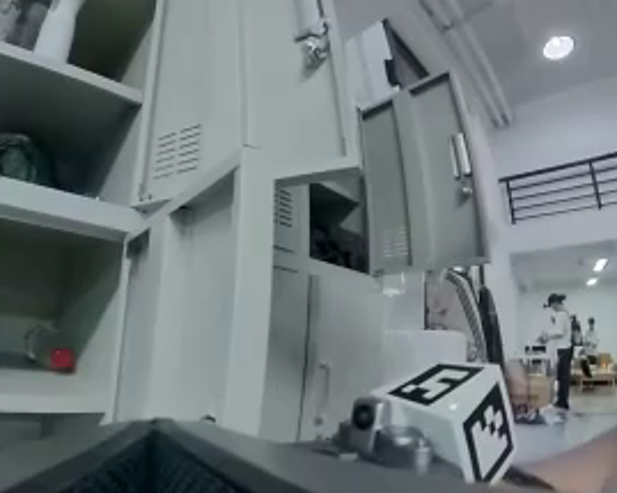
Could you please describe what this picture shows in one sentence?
A tilted view of pale grey metal lockers, some of them open, with a white block bearing black-and-white square markers in the foreground and people in a bright room in the background.
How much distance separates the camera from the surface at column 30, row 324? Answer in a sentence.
In camera coordinates, the surface at column 30, row 324 has a depth of 52.8 cm.
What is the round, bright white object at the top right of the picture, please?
A ceiling light
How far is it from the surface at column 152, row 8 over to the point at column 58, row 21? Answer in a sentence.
The vector from the surface at column 152, row 8 to the point at column 58, row 21 has a length of 18.1 cm.
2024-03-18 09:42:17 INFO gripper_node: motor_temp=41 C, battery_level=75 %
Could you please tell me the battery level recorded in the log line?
The battery level recorded in the log line is 75 %.
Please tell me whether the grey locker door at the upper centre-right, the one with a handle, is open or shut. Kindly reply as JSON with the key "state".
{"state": "open"}
